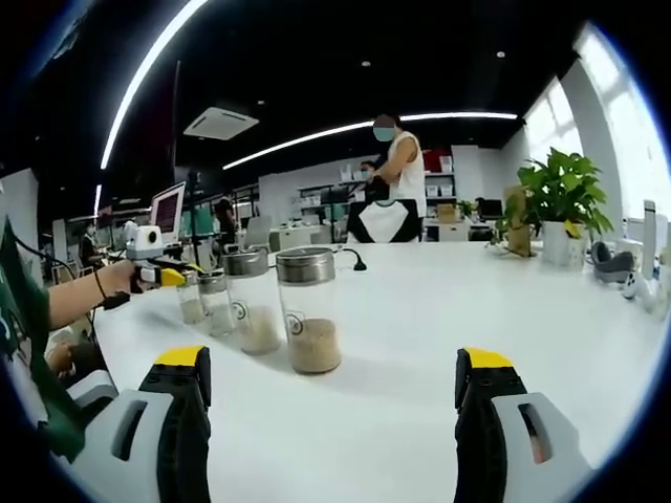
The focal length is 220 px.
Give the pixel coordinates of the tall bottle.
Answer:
[309, 310]

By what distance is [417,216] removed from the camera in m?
1.302

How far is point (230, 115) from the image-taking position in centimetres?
243.4

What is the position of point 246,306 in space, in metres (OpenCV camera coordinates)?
(-0.096, 0.062, 0.229)

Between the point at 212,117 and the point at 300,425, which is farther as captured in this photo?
the point at 212,117

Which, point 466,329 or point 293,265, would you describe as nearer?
point 293,265

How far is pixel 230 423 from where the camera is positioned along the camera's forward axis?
0.125 meters

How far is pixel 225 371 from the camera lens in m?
0.199

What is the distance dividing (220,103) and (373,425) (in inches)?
127.77

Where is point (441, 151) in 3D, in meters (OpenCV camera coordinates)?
(2.586, -2.365, 4.389)

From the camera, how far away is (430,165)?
4.542 m

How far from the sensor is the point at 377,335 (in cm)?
26.9

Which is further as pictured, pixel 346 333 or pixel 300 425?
pixel 346 333

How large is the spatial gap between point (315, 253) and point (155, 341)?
298 mm

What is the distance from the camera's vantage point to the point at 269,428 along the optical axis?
127mm

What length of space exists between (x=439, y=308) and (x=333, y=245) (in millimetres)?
926

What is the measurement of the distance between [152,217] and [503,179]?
19.742 feet

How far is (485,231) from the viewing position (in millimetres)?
2616
